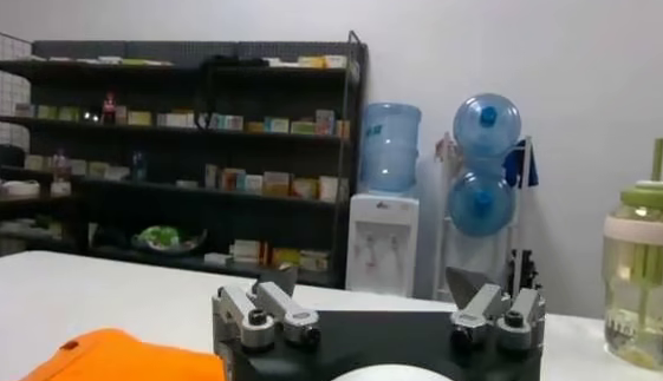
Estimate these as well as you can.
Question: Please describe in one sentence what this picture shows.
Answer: The picture shows a robot's gripper hardware above a white table with an orange item and a clear bottle on it, while dark shelves of small boxes, a water dispenser and a rack of large water bottles stand against a pale wall behind.

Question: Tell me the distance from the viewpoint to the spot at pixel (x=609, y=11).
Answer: 170 centimetres

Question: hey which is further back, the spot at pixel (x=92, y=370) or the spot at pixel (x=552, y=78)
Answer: The spot at pixel (x=552, y=78)

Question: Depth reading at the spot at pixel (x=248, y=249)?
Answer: 209 centimetres

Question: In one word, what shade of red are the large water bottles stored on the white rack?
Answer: Blue

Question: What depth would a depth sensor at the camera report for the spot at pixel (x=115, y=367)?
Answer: 41 centimetres

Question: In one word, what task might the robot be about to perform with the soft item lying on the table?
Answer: Folding

